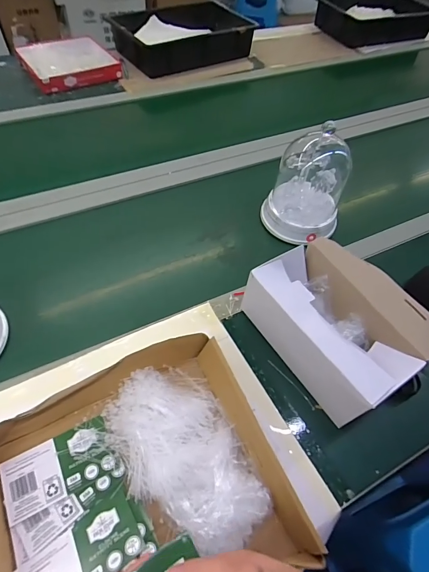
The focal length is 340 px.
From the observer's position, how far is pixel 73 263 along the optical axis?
74.1 cm

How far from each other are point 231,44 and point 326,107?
2.474 feet

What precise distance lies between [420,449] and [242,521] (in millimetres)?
278

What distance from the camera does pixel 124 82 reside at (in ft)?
3.20

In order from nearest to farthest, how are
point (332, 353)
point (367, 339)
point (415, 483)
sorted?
point (332, 353), point (367, 339), point (415, 483)

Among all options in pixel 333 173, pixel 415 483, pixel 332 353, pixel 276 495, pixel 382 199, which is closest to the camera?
pixel 276 495

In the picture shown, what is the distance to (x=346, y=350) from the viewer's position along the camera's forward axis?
44.8 centimetres

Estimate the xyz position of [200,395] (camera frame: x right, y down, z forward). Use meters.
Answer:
(-0.020, 0.151, 0.474)

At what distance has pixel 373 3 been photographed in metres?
1.37

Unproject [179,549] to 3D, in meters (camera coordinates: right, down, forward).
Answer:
(-0.028, 0.210, 0.274)

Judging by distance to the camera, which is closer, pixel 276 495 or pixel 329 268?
pixel 276 495

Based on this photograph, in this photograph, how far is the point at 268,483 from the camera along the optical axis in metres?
0.40

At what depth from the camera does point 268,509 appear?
15.20 inches

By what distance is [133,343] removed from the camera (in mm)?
526

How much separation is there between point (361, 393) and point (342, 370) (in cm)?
3.3

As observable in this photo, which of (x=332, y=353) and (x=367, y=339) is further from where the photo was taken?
(x=367, y=339)

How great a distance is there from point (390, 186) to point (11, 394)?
6.743 ft

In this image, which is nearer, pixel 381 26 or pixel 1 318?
pixel 1 318

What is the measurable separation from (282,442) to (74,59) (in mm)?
1168

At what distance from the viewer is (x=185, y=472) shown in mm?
404

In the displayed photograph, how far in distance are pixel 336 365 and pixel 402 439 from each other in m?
0.18

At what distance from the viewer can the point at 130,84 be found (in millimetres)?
972

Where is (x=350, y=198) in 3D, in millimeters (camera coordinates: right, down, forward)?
(889, -574, 2248)
